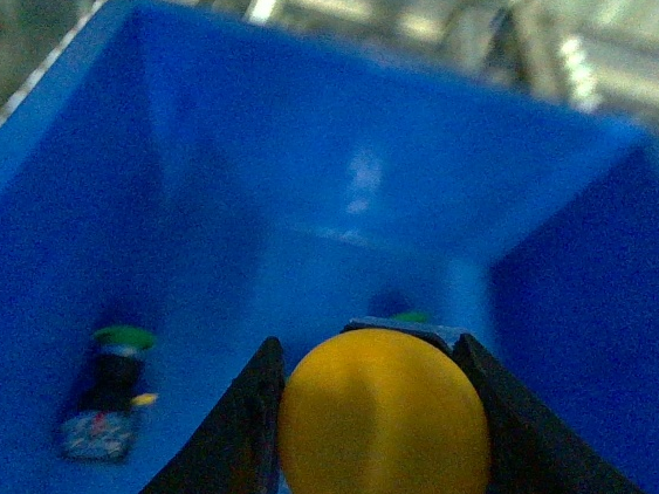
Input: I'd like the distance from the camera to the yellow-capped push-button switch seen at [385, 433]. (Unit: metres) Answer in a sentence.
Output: The camera sees the yellow-capped push-button switch seen at [385, 433] at a depth of 0.08 metres.
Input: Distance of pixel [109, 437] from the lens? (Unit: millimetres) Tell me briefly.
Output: Looking through the camera, pixel [109, 437] is about 261 millimetres away.
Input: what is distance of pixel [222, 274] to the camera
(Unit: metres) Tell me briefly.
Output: The distance from the camera to pixel [222, 274] is 0.38 metres.
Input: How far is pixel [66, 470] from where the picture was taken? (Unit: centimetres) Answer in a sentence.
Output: The estimated depth of pixel [66, 470] from the camera is 27 centimetres.
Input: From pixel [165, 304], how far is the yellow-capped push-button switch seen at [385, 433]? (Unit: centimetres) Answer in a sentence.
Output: Measured point to point, pixel [165, 304] and the yellow-capped push-button switch seen at [385, 433] are 31 centimetres apart.
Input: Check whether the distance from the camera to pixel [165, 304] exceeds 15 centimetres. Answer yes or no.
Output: yes
